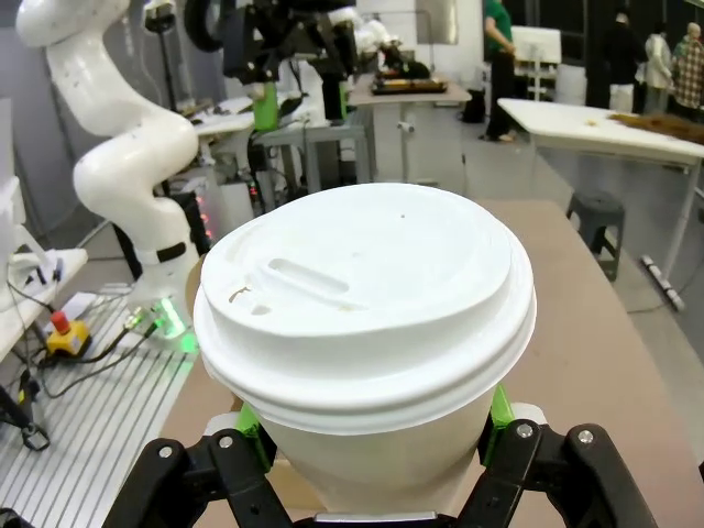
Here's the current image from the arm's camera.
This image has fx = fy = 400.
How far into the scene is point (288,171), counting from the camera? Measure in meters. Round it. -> Depth: 2.41 m.
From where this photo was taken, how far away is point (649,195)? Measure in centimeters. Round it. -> Estimated at 277 cm.
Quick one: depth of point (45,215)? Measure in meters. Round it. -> Around 2.92 m.
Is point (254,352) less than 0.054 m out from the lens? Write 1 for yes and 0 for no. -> 0
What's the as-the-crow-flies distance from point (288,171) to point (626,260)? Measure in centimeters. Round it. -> Looks like 218 cm.
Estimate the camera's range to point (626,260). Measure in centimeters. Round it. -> Roughly 206 cm.
